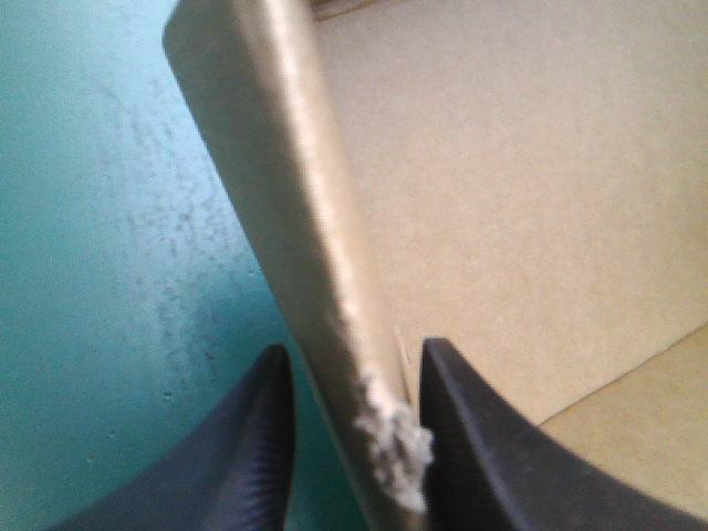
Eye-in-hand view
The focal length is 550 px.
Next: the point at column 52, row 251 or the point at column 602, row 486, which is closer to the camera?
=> the point at column 602, row 486
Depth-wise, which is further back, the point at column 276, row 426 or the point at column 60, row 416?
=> the point at column 60, row 416
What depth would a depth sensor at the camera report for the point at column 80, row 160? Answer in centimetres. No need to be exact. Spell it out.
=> thirty centimetres
